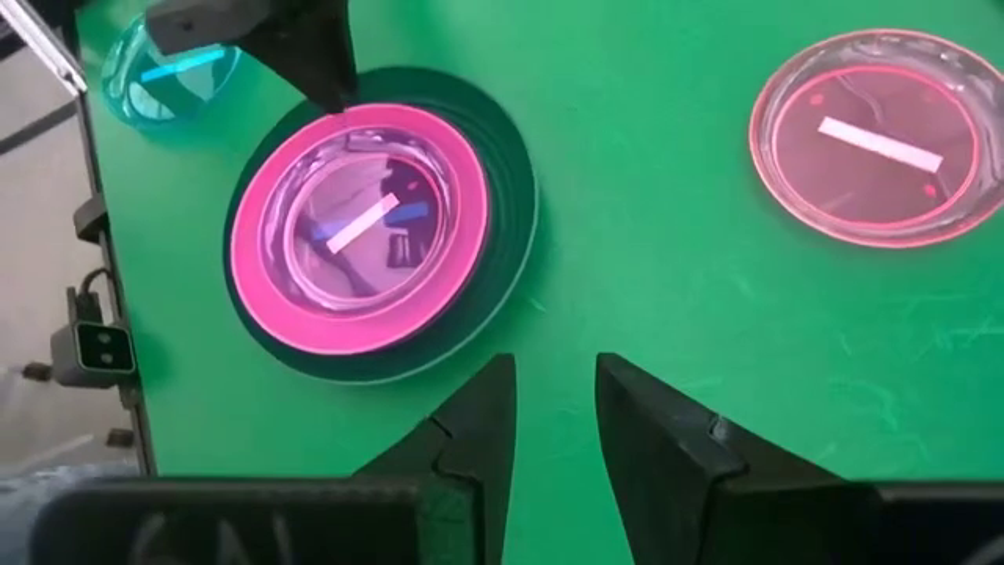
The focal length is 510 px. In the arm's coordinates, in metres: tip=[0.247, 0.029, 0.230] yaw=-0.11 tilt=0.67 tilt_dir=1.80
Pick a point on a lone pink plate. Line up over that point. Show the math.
Lone pink plate: pixel (871, 138)
Spot straight below the gripper: (612, 408)
Error right in the picture ≈ 0.176 m
Error up in the picture ≈ 0.172 m
Picture right, in the arm's axes = (cos(yaw), sin(yaw)) = (cos(-0.11), sin(-0.11)) = (0.994, -0.110)
Picture up, in the arm's axes = (-sin(yaw), cos(yaw)) = (0.110, 0.994)
Move = error right * picture right + error up * picture up = 0.176 * (0.994, -0.110) + 0.172 * (0.110, 0.994) = (0.194, 0.152) m
Goal = tip + move = (0.247, 0.029) + (0.194, 0.152) = (0.441, 0.181) m
Distance to move = sqrt(0.194^2 + 0.152^2) = 0.246 m
Lined up before moving (within 0.02 m)? 0.246 >= 0.02, so no
